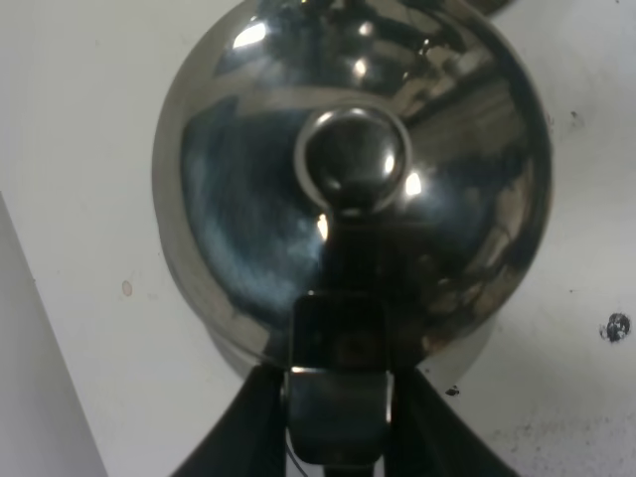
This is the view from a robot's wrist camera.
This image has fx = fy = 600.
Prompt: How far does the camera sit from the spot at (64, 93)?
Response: 0.344 m.

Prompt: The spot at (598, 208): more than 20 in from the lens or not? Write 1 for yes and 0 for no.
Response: 0

